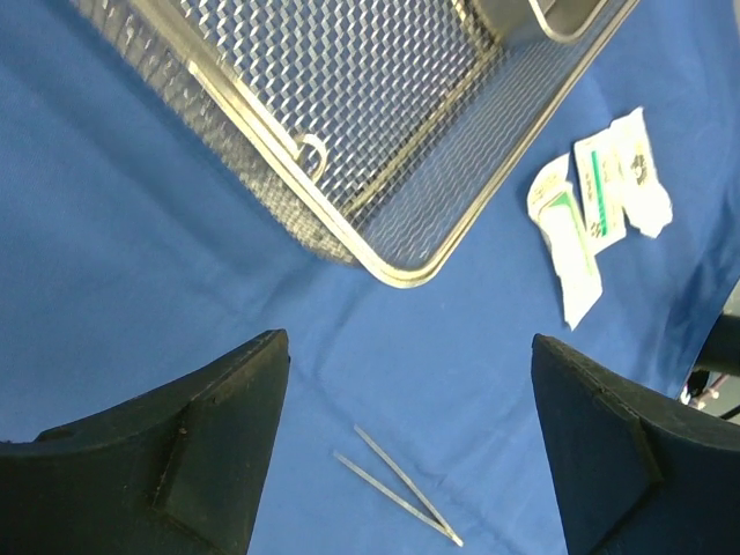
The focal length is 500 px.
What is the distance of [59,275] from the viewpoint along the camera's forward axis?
198 millimetres

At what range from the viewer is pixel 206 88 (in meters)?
0.157

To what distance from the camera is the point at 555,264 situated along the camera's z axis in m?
0.359

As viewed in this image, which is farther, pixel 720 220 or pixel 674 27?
pixel 720 220

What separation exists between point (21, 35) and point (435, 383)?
256mm

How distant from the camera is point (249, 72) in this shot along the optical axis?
229mm

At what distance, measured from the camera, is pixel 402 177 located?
279 mm

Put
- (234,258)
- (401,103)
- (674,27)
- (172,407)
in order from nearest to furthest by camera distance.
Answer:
(172,407) → (234,258) → (401,103) → (674,27)

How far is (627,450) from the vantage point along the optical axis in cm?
7.8

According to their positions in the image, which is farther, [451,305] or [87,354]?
[451,305]

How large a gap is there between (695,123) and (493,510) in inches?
16.46

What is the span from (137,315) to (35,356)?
37 mm

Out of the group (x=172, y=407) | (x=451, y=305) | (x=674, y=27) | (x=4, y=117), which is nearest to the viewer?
(x=172, y=407)

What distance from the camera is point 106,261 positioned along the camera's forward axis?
20.7 cm

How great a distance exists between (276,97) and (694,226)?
1.501ft

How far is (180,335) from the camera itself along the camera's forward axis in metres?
0.224

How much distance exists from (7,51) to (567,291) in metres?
0.346

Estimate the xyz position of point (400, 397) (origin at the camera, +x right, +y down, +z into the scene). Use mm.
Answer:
(19, 71, 297)

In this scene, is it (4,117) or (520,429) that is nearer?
(4,117)

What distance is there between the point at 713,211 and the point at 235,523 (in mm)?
583

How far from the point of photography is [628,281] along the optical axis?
427 mm

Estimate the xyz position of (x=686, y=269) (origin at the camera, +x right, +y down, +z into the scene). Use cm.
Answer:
(32.7, -0.8, 48.6)

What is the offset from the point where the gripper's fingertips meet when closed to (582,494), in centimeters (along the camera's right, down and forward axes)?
(3.3, 2.7, -4.9)

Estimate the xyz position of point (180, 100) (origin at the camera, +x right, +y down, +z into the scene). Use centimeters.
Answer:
(-6.7, -6.3, 18.5)

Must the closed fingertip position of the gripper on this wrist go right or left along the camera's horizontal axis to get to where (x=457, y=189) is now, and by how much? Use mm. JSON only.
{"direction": "right", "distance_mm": 32}

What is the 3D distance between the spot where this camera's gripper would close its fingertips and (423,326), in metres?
0.154

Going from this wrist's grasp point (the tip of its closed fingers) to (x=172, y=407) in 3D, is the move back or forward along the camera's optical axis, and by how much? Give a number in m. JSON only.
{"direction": "back", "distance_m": 0.059}
